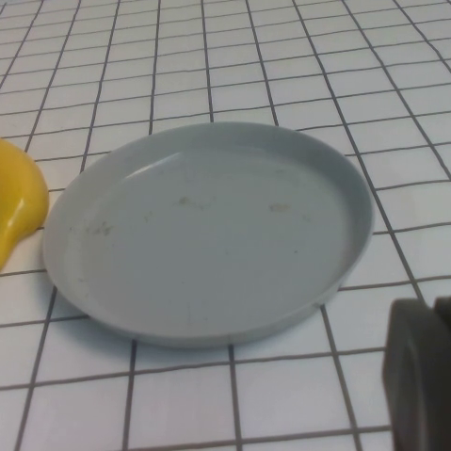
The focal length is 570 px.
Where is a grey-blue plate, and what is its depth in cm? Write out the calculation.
Location: (208, 235)
Edge pixels: (43, 234), (371, 234)
Size in pixels = 371 - 43 = 328 px
True size ≈ 18.4 cm
Distance from the camera = focal length × true size / size in pixels = 570 × 18.4 / 328 = 32.0 cm
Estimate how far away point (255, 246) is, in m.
0.327
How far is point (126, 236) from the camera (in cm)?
34.7
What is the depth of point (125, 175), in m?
0.387
